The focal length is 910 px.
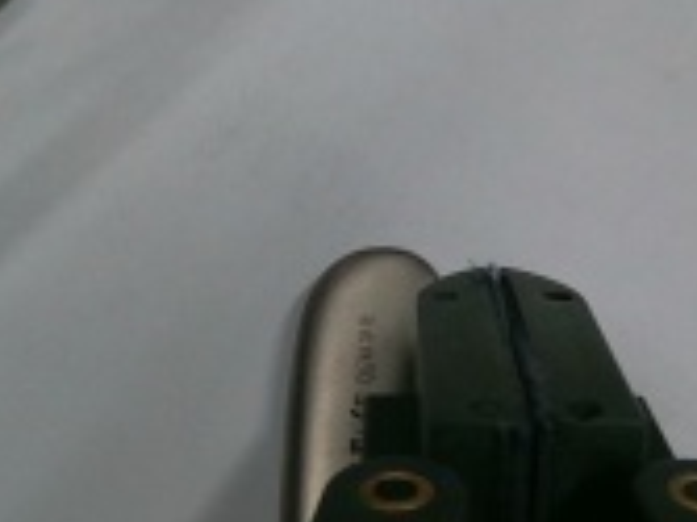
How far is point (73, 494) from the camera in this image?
11.0cm

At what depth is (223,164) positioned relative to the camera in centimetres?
13.3

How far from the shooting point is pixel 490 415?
0.076m

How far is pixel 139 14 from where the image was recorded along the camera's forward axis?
5.77 inches

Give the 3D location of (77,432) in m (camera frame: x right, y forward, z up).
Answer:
(-0.033, 0.114, -0.021)

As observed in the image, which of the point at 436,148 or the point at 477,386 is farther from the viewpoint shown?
the point at 436,148

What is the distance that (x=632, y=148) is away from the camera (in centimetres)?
13.7

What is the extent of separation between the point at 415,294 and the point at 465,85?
0.050m

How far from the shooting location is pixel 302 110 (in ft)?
0.454

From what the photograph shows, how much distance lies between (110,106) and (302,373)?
0.056 metres

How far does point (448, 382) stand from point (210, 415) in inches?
1.71

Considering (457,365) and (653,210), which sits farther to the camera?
(653,210)

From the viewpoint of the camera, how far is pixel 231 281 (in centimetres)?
12.4

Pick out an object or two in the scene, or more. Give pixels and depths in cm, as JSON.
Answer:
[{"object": "metal handle", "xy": [352, 386], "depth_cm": 9.7}]

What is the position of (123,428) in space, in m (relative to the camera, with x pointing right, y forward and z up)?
(-0.028, 0.114, -0.021)

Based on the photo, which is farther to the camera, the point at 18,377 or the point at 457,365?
the point at 18,377

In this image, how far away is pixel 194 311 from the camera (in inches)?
4.81
